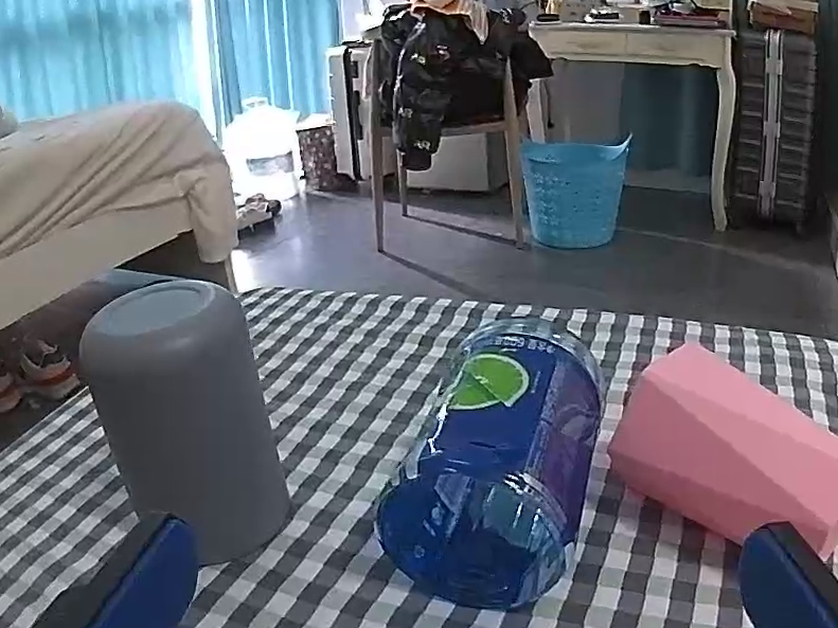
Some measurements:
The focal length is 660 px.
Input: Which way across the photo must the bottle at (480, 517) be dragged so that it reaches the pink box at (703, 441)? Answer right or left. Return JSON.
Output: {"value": "right"}
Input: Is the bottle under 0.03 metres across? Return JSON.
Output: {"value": false}
